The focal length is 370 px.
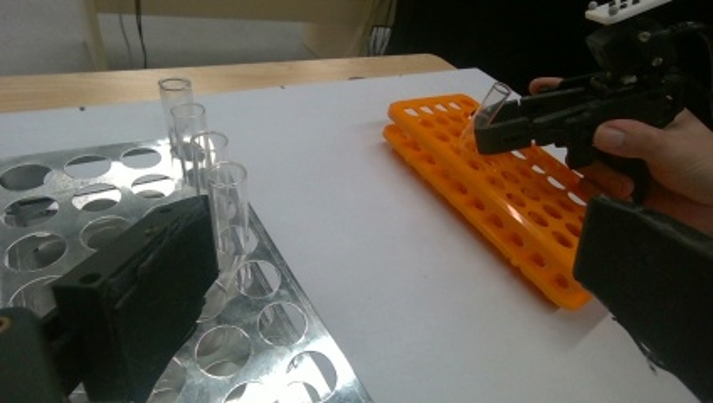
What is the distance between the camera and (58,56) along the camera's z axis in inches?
61.65

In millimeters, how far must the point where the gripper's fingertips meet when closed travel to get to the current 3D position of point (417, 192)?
245

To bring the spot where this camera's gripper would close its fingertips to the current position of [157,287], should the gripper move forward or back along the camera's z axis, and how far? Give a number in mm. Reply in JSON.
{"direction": "back", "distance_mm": 44}

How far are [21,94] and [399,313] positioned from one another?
402mm

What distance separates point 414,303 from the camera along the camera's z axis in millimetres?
257

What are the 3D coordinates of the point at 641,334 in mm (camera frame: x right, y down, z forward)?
(60, 28, 76)

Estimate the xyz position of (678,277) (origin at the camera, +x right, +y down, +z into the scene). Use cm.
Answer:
(6.0, 1.4, 6.7)

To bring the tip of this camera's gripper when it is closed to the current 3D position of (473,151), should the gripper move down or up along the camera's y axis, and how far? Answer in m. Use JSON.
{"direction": "up", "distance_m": 0.048}

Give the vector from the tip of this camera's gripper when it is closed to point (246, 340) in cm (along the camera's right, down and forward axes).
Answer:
(-5.1, 5.0, 2.5)

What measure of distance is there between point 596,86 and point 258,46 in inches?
84.03

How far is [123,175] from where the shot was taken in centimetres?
17.8

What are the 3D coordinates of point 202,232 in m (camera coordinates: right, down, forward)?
(-0.035, 0.007, 0.083)

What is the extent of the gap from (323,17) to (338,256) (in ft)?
5.566

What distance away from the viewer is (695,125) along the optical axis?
0.248 m

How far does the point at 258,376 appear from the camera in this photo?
12.8 centimetres

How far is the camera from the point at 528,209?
0.953 ft

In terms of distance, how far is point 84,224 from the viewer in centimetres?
15.4

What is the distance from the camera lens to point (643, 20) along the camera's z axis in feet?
0.792

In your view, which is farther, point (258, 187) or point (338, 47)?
point (338, 47)

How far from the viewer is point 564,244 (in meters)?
0.277

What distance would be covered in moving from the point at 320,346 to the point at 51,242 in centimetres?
11.5

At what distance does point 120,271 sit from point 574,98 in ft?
1.094

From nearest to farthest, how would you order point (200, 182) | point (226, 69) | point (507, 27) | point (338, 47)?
point (200, 182) → point (226, 69) → point (507, 27) → point (338, 47)

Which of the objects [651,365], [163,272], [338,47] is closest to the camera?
[163,272]

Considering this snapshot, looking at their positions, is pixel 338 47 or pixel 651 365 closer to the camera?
pixel 651 365

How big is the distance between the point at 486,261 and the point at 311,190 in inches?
6.29
